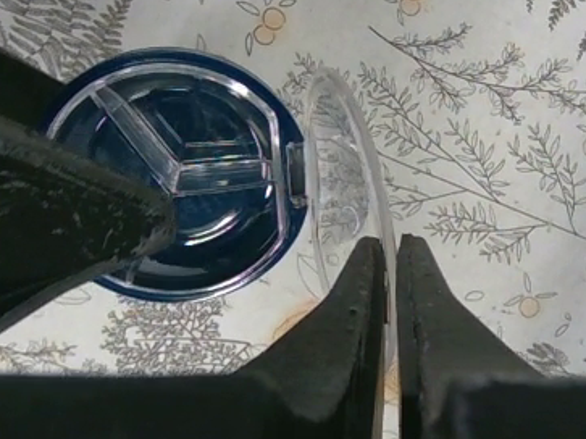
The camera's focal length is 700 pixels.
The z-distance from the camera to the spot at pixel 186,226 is 19.9 cm.
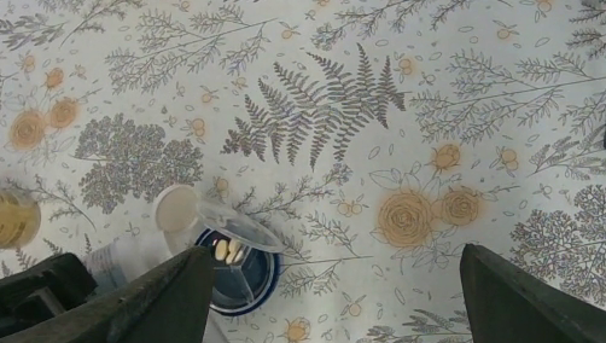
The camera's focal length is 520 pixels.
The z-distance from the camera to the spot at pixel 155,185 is 45.8 cm.
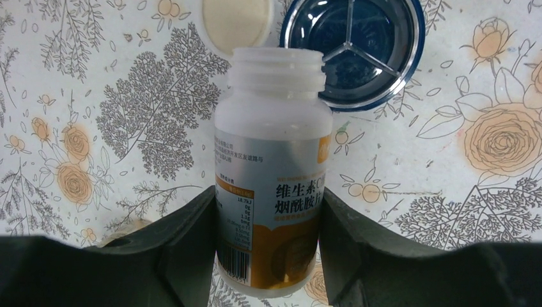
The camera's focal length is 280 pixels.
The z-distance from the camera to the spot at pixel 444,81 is 15.3 cm.
